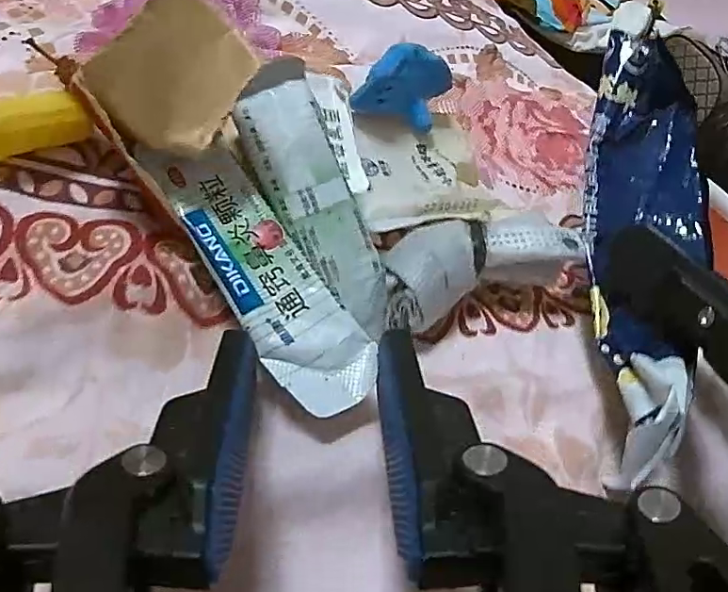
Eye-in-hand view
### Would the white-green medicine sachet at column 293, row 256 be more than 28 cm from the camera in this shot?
no

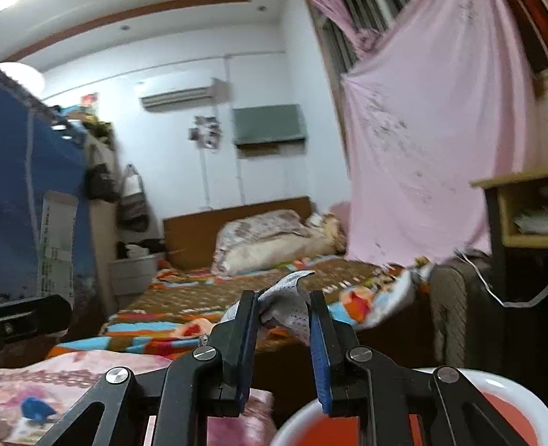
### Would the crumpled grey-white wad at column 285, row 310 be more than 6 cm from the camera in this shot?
yes

